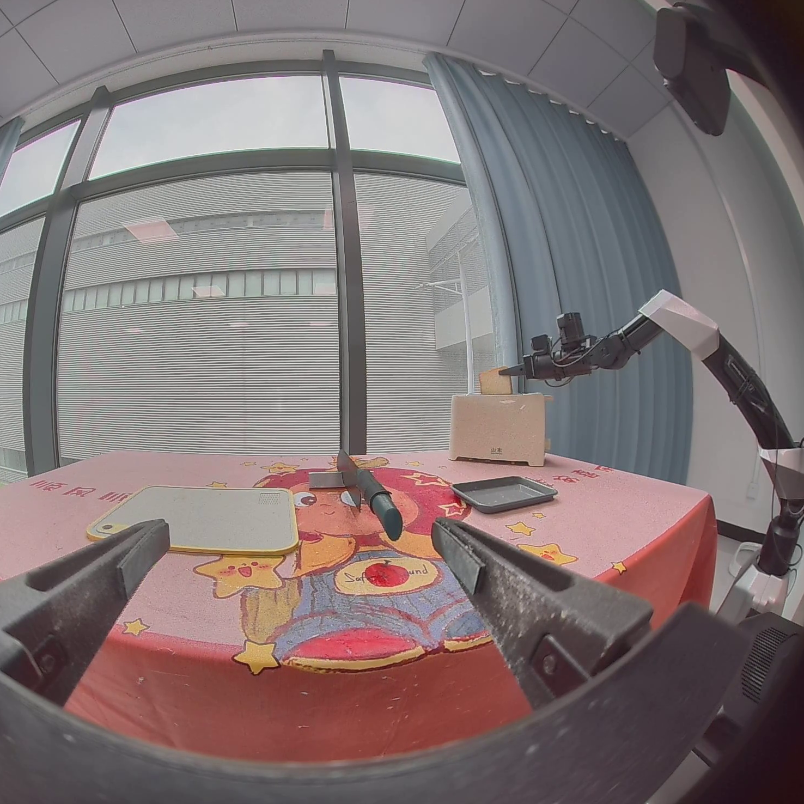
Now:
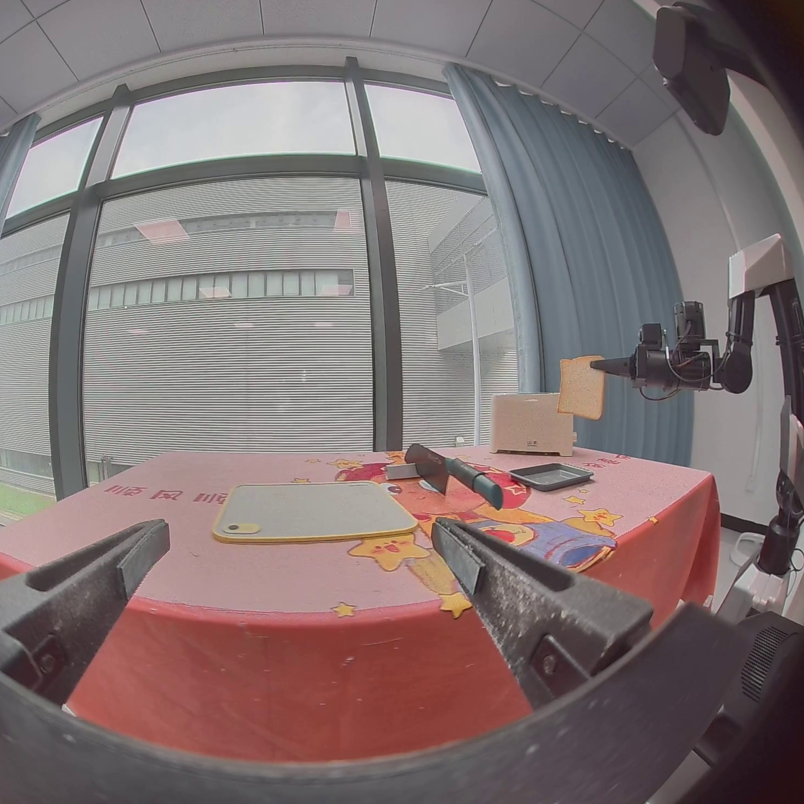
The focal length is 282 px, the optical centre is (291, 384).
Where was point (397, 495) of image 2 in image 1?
[304, 507]
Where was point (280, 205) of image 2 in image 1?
[249, 202]
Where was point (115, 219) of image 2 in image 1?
[93, 220]
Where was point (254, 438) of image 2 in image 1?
[218, 439]
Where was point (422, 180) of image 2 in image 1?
[397, 173]
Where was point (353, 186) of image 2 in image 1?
[325, 181]
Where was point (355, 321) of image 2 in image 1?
[322, 320]
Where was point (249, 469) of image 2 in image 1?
[177, 470]
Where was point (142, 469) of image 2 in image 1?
[78, 466]
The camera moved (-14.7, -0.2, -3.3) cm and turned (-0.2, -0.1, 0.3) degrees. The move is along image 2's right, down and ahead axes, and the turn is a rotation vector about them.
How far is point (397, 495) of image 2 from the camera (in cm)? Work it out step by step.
In image 1: (304, 507)
Lens distortion: too large to triangulate
Depth by eye: about 41.6 cm
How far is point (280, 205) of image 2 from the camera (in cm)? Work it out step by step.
In image 1: (249, 202)
Lens distortion: too large to triangulate
Depth by eye: about 119.5 cm
